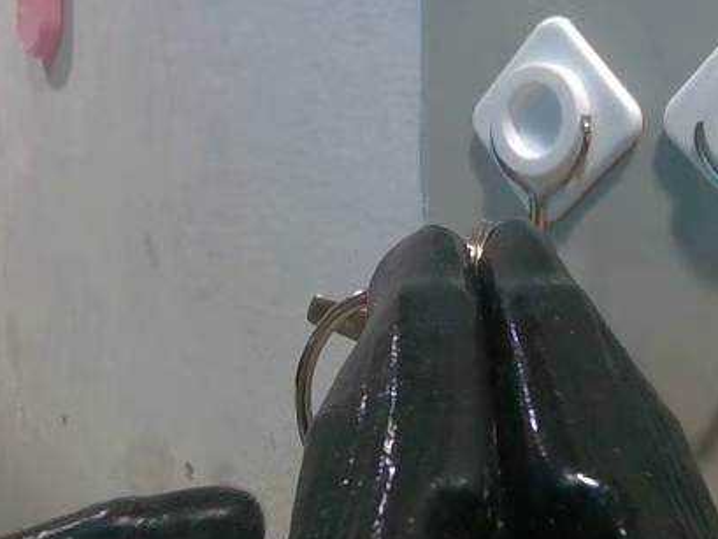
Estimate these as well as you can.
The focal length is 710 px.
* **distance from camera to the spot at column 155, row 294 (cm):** 44.4
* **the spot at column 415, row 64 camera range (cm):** 22.8
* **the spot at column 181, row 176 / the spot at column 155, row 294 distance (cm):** 8.5
